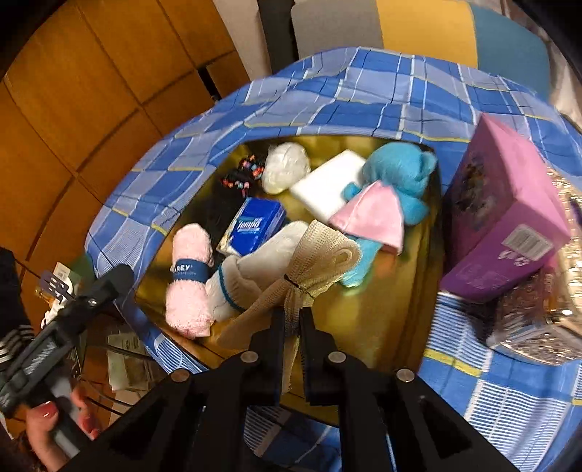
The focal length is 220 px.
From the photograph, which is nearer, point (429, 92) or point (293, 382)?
point (293, 382)

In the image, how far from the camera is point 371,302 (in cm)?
18.5

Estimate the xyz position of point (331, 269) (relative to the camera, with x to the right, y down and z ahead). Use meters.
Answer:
(0.022, 0.008, 0.116)

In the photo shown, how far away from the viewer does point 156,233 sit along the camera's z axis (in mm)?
318

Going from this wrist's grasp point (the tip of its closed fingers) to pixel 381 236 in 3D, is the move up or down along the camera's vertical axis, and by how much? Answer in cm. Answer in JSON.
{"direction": "up", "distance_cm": 5.1}

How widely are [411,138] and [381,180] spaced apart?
0.603ft

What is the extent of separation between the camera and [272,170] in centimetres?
25.9

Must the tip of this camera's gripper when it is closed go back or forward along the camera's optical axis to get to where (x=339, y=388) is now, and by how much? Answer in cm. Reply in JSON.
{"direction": "back", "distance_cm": 6.4}

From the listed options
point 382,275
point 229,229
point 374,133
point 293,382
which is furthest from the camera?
point 374,133

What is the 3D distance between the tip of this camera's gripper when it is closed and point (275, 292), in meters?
0.019

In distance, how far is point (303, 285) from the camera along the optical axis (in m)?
0.116

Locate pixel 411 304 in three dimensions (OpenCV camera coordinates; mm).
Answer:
(106, 44, 171)

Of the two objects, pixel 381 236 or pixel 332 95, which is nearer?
pixel 381 236

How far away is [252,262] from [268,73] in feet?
4.730

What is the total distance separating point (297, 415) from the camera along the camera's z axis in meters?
0.152

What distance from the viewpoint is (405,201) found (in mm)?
175

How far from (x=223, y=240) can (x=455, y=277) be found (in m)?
0.229

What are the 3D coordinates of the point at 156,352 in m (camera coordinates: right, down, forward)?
(-0.160, 0.119, 0.216)

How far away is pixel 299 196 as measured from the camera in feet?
0.776

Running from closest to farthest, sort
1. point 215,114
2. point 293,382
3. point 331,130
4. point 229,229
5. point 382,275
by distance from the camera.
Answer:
point 293,382 < point 382,275 < point 229,229 < point 331,130 < point 215,114

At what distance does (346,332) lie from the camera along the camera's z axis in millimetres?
178

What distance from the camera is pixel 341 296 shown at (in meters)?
0.196

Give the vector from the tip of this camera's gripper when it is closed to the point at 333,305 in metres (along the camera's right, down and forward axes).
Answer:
(0.038, 0.009, 0.065)

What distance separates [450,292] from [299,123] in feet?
1.269

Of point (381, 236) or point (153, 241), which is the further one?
point (153, 241)

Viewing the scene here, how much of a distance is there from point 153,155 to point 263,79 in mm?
454

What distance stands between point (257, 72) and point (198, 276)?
1.465 meters
